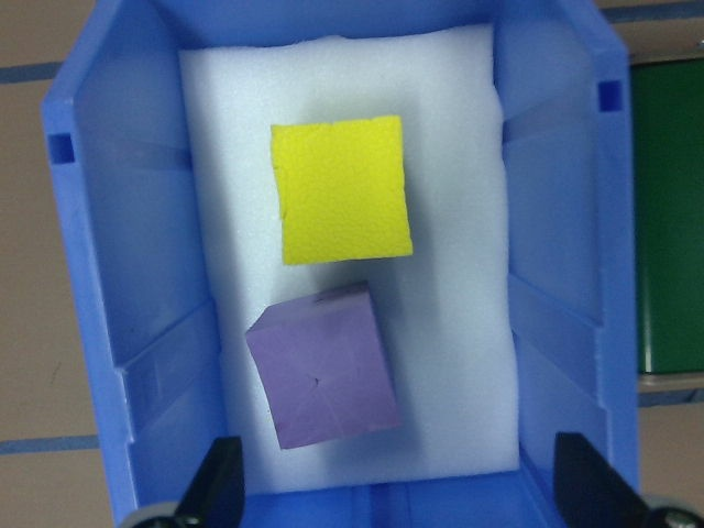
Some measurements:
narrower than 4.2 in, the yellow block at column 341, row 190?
yes

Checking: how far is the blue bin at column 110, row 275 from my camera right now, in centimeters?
19.5 cm

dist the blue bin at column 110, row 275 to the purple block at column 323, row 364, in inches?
3.9 in

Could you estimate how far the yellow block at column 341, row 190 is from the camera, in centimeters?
21.9 cm

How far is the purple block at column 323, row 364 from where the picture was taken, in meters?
0.235 m

